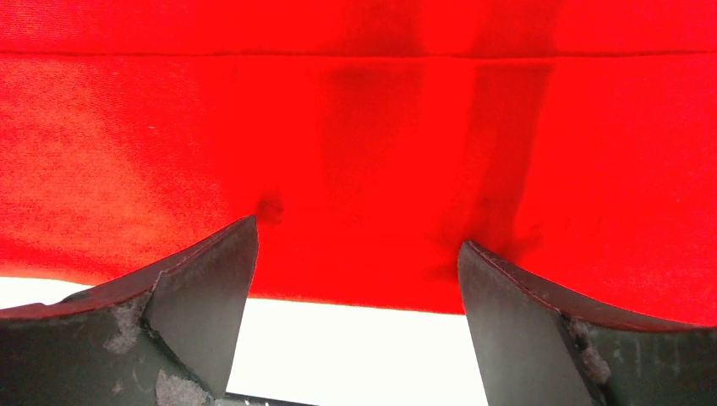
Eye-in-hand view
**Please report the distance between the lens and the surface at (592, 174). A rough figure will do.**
0.13 metres

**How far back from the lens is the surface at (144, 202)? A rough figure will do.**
0.16 metres

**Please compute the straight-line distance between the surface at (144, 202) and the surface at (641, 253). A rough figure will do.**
0.20 metres

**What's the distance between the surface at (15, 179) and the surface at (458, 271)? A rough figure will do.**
0.20 metres

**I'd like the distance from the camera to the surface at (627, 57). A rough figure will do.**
0.11 metres

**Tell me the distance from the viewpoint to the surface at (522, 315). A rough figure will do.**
0.09 metres

